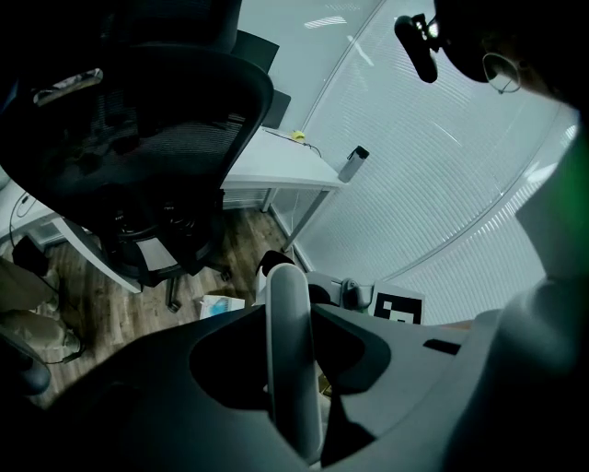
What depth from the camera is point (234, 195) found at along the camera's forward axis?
1.228 m

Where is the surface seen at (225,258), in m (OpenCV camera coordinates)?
(-0.512, 0.161, 1.004)

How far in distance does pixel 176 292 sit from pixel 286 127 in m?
1.378

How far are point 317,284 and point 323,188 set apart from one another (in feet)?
2.031

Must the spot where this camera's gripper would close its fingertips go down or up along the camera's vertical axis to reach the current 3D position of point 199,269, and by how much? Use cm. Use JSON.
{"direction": "down", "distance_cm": 8.4}

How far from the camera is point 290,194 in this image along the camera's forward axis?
48.67 inches

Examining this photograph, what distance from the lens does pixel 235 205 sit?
1.301 meters

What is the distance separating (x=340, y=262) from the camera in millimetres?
959

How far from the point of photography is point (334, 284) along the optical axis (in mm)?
182

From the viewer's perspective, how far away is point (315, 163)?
710 millimetres

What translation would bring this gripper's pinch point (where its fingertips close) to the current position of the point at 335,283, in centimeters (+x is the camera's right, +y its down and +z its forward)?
(5.3, 1.0, 7.3)

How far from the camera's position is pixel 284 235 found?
1.394 meters

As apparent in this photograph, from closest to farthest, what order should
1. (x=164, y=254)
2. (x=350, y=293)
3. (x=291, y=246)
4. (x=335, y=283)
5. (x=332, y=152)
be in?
1. (x=350, y=293)
2. (x=335, y=283)
3. (x=164, y=254)
4. (x=332, y=152)
5. (x=291, y=246)

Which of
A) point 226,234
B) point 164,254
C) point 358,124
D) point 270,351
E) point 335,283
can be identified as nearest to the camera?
point 270,351

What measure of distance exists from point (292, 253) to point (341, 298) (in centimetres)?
112.4

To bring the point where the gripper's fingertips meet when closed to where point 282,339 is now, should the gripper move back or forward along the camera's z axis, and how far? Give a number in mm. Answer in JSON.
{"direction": "back", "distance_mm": 29}

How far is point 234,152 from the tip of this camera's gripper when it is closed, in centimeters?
29.4

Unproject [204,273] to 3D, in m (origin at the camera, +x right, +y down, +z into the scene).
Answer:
(-0.615, 0.253, 0.877)

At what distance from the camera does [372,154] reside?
64.4 centimetres

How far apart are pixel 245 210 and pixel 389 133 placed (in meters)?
1.317

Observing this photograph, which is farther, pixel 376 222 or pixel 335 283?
pixel 376 222

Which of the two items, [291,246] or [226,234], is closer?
[226,234]

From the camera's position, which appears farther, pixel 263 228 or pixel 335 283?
pixel 263 228

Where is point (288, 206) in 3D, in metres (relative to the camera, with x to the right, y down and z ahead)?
(-0.031, -0.298, 1.290)

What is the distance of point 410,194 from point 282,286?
789 millimetres

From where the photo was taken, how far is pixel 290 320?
0.288 ft

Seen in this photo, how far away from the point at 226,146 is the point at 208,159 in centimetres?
5.1
